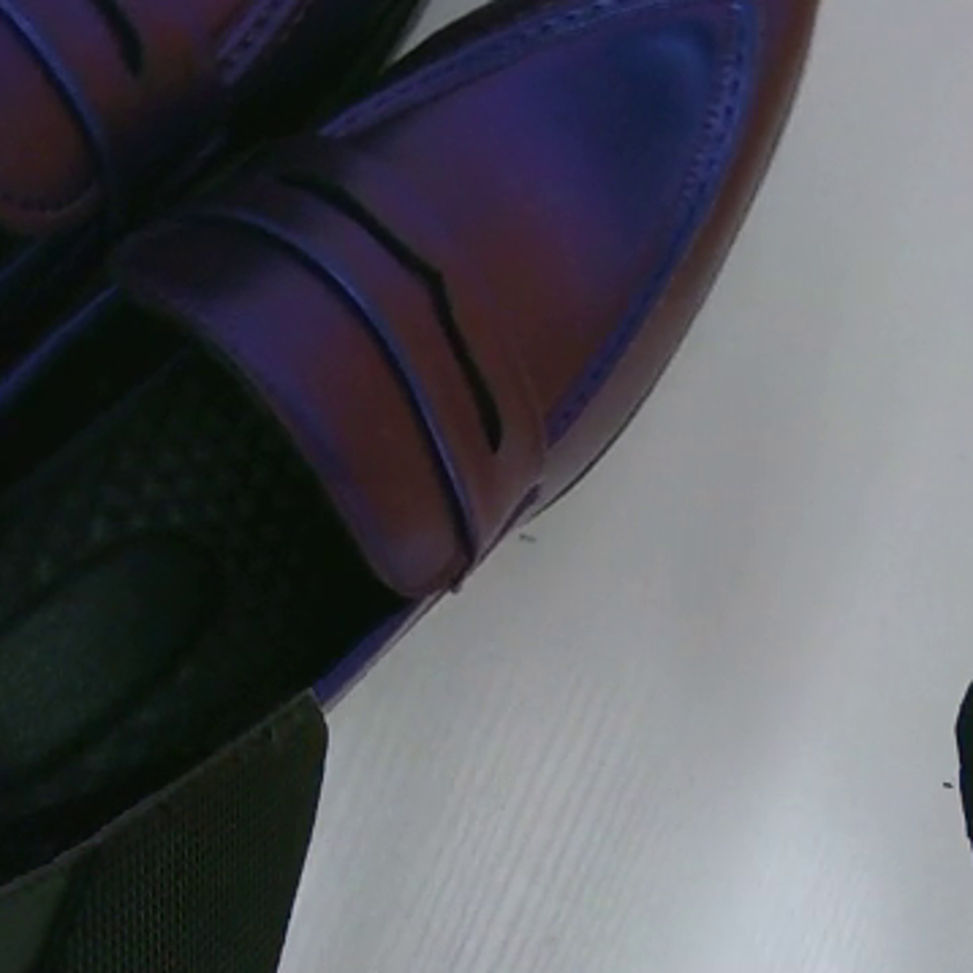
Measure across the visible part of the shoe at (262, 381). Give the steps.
Real span: about 8.2 cm
Opposite edges: (133, 240), (452, 589)
Apparent span = sqrt((452 - 133)^2 + (589 - 240)^2) = 473 px
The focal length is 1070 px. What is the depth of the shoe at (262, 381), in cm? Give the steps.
Depth = focal length * real span / apparent span = 1070 * 8.2 / 473 = 18.5 cm
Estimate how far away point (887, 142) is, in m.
0.31
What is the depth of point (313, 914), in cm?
27.6
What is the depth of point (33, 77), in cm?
16.4
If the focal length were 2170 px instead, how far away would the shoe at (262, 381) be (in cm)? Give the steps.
Depth = focal length * real span / apparent span = 2170 * 8.2 / 473 = 37.6 cm
